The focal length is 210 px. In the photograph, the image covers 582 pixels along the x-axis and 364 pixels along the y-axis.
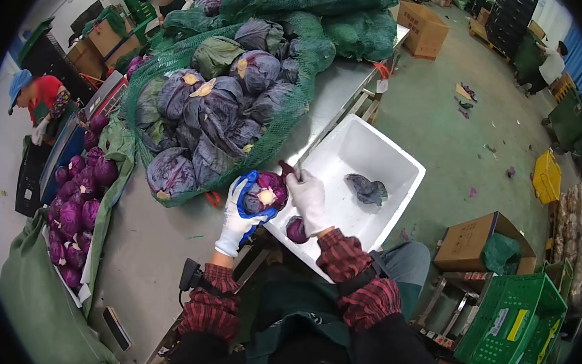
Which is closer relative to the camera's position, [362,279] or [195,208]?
[362,279]

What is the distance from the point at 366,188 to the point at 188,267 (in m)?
0.87

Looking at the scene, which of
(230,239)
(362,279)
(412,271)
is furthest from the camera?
(412,271)

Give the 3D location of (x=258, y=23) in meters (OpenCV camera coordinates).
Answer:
(-0.099, -0.454, 0.470)

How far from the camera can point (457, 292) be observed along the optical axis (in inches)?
36.25

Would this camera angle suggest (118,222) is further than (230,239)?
Yes

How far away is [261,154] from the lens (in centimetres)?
48.9

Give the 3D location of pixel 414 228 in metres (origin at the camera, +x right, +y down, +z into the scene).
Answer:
(0.859, 0.326, 1.258)

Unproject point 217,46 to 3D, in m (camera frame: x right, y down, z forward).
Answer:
(-0.195, -0.352, 0.440)

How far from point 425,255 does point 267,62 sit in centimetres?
65.9

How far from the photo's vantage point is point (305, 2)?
476 mm

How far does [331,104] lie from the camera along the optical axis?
606 millimetres

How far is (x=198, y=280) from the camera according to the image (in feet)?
1.19

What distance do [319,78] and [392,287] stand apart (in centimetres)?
64.9

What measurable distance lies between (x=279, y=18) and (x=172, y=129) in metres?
0.49

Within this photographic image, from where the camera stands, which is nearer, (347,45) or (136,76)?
(136,76)

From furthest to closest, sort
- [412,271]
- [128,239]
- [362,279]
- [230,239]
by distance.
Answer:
[128,239]
[412,271]
[230,239]
[362,279]

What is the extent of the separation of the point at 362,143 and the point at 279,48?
0.56 m

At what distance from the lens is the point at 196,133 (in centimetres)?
47.7

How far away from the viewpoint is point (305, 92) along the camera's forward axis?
0.51 metres

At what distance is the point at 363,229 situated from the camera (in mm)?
967

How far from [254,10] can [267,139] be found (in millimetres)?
443

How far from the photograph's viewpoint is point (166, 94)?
41.3 cm
